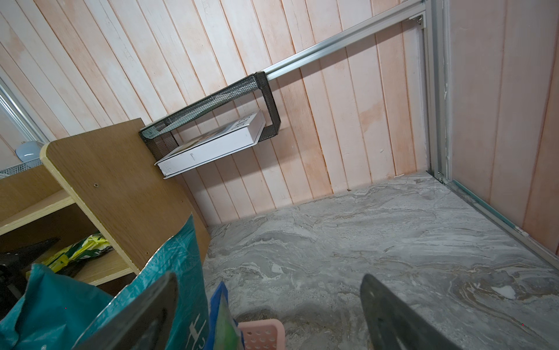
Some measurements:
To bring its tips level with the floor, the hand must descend 0.273 metres.
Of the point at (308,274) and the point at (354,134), the point at (308,274) is lower.
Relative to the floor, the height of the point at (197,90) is 0.402 metres.
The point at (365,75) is 0.275 metres above the floor.
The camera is 0.352 metres above the floor.
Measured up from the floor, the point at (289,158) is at 0.137 metres.
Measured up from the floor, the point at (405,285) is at 0.000 metres.
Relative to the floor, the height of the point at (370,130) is 0.144 metres.
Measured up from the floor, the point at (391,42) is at 0.320 metres.
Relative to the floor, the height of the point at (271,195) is 0.038 metres.
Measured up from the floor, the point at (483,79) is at 0.210 metres.
